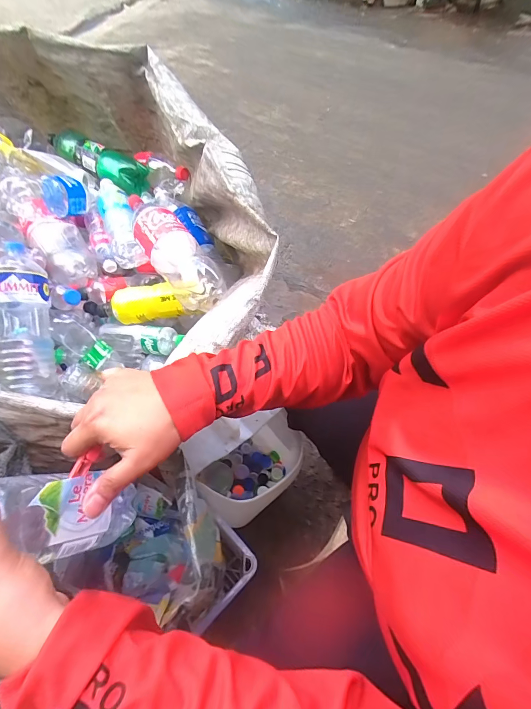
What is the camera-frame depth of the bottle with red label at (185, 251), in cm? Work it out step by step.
Edges: (139, 205), (214, 304)
Actual size parallel to the image plane ≈ 25.2 cm
Size in pixels = √((214 − 139)² + (304 − 205)²) = 124 px
Focal length ≈ 340 px
Distance from the camera = focal length × actual size / size in pixels = 340 × 25.2 / 124 = 69.1 cm
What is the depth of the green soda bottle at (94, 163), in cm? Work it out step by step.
Edges: (53, 135), (149, 190)
Actual size parallel to the image plane ≈ 28.1 cm
Size in pixels = √((149 − 53)² + (190 − 135)²) = 111 px
Distance from the camera = focal length × actual size / size in pixels = 340 × 28.1 / 111 = 86.1 cm
